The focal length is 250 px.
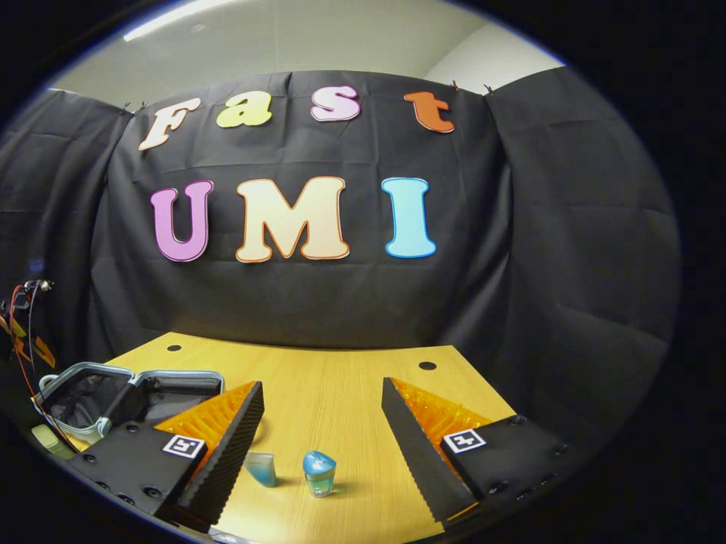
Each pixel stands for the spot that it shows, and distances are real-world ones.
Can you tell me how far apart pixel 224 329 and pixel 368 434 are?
634 mm

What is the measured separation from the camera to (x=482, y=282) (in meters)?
0.837

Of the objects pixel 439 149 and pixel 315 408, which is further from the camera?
pixel 439 149

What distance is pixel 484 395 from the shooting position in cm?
49.3

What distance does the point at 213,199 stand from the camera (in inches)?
26.86

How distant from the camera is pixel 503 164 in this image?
2.794 ft

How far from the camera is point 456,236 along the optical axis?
0.806 m

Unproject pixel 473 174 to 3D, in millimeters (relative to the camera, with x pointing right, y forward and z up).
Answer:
(462, 834, 438)

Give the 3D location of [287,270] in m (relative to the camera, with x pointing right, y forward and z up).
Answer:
(-0.235, 0.733, 0.005)

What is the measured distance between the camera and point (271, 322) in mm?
745

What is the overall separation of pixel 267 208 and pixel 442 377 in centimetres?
79.9

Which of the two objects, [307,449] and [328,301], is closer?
[307,449]

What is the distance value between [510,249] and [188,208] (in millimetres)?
1220

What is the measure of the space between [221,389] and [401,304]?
597mm

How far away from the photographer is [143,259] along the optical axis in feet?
2.081

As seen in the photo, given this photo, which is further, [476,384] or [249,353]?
[249,353]

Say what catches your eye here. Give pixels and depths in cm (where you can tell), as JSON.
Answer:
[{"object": "small blue-capped bottle", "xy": [318, 473]}, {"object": "blue tube", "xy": [262, 468]}, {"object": "table", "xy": [329, 378], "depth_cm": 59.1}]

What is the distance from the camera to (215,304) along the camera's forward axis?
0.710m
